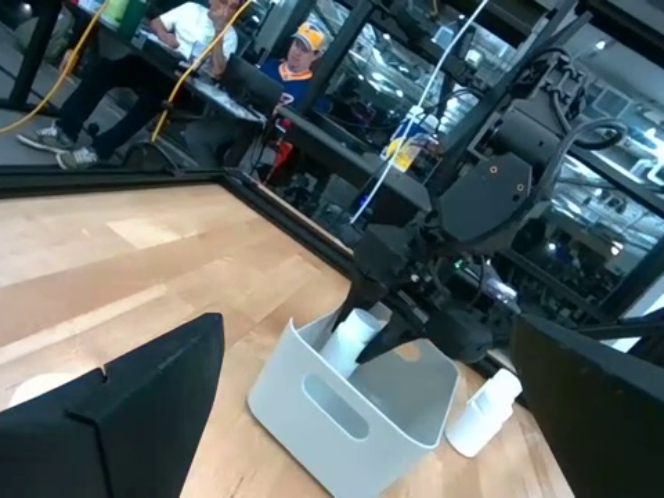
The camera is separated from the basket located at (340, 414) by 33 centimeters.
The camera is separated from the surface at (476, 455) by 52 centimeters.
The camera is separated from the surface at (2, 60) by 314 centimeters.
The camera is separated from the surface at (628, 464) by 7 centimeters.
